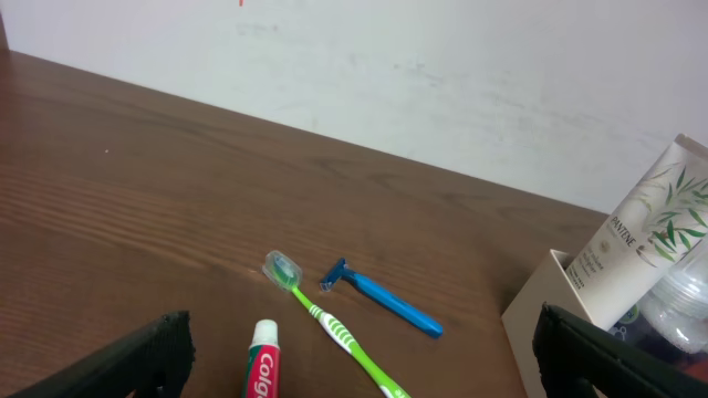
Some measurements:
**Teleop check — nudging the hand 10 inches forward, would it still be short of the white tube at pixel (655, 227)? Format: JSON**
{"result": false}

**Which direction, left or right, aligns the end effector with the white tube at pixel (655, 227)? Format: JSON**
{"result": "right"}

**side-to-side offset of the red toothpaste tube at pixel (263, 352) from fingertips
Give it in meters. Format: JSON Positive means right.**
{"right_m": -0.062}

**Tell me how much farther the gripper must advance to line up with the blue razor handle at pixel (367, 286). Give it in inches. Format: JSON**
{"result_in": 7.4}

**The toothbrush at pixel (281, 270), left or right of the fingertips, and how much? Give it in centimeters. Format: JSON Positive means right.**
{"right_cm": -6.6}

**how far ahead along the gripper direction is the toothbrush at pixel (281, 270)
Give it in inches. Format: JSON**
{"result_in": 7.3}

